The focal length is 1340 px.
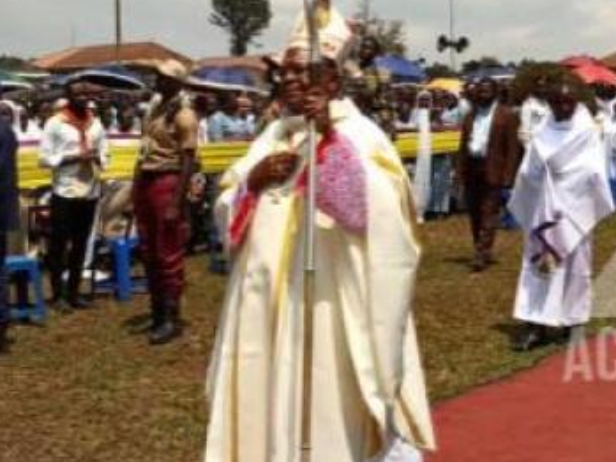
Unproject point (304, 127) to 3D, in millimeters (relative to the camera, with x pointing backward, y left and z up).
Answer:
(-4177, 11, 322)

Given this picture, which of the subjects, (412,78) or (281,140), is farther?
(412,78)

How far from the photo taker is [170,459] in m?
6.57

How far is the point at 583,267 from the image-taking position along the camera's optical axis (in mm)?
9116

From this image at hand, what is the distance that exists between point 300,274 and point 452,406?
3.67 metres

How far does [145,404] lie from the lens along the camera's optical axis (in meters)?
7.73

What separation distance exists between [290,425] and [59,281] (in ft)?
24.0

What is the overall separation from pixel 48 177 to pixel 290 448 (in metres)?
9.07

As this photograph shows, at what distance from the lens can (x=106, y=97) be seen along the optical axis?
2199cm

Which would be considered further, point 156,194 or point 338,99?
point 156,194

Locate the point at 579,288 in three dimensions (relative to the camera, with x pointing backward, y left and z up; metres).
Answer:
(-9.10, -1.84, -0.39)

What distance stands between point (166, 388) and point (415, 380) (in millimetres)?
4127

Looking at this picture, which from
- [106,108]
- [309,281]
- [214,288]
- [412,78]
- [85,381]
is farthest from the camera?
[412,78]

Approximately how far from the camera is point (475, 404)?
7.52 metres

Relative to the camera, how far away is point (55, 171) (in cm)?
1034

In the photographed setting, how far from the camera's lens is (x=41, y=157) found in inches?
405

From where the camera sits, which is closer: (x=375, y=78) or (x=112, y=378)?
(x=375, y=78)

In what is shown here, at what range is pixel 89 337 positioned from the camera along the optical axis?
9843mm

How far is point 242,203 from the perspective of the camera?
13.8 ft

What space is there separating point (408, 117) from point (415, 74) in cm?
619

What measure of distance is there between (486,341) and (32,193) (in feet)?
16.6

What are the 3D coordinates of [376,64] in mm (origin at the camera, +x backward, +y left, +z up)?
(-4618, -237, 576)

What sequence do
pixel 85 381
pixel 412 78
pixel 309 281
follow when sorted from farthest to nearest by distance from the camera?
pixel 412 78 → pixel 85 381 → pixel 309 281
